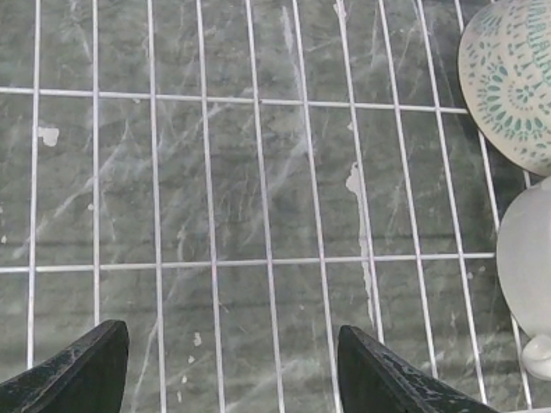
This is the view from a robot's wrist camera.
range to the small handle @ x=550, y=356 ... 25.5 cm
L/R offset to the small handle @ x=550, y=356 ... Right 14.6 cm
